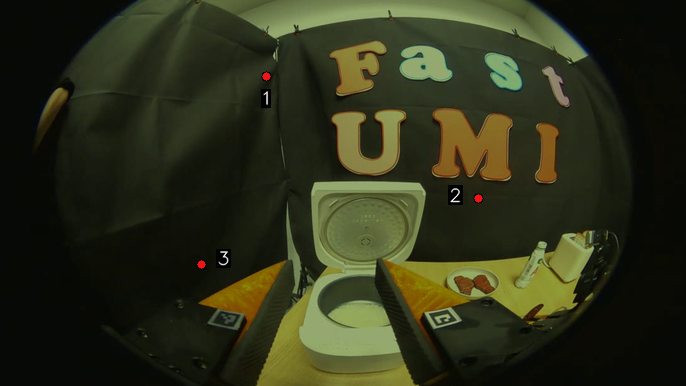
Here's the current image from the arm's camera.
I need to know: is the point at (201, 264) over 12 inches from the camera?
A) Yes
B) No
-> A) Yes
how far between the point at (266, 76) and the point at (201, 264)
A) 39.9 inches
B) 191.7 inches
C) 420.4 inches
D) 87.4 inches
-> A) 39.9 inches
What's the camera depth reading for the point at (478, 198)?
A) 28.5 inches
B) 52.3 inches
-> A) 28.5 inches
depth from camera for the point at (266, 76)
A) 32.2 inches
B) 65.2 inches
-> A) 32.2 inches
